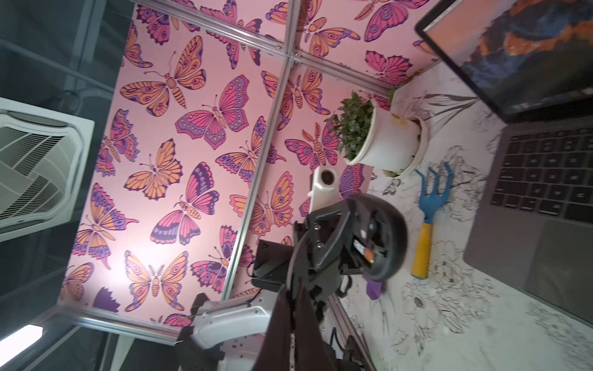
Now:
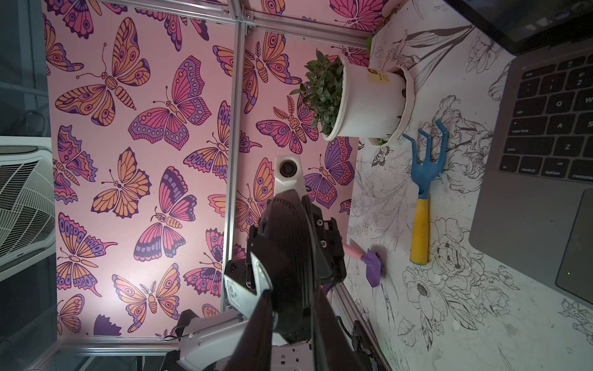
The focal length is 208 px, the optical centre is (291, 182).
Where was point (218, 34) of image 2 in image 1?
[268, 63]
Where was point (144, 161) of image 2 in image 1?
[181, 153]
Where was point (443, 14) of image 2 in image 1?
[456, 85]
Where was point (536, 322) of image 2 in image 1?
[509, 322]
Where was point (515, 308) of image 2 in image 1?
[495, 312]
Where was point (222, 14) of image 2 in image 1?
[275, 48]
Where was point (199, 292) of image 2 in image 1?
[202, 284]
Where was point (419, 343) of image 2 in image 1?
[411, 350]
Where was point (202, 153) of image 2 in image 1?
[233, 156]
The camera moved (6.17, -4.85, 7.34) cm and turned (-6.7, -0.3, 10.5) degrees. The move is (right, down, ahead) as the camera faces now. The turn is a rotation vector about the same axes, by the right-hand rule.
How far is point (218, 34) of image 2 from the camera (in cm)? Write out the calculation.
Same point in image 1: (268, 63)
Lens distortion: small, but non-square pixels can throw off triangulation
Depth by eye ≈ 62.1 cm
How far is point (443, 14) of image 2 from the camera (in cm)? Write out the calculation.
Same point in image 1: (456, 85)
Lens distortion: small, but non-square pixels can throw off triangulation
Depth by eye ≈ 34.9 cm
